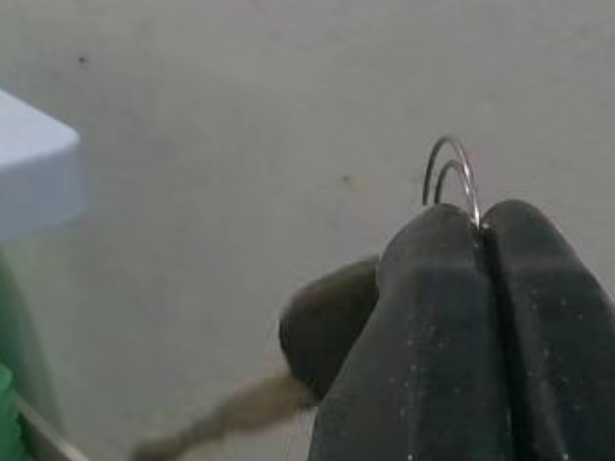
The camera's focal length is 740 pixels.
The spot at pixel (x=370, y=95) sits 46.3 cm from the camera.
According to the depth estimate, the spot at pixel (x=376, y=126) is 46.8 cm from the camera.
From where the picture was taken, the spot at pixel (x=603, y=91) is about 34.6 cm away.
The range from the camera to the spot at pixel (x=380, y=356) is 6.5 cm.
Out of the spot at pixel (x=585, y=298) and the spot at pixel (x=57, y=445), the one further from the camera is the spot at pixel (x=57, y=445).
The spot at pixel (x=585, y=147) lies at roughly 36.2 cm from the camera.
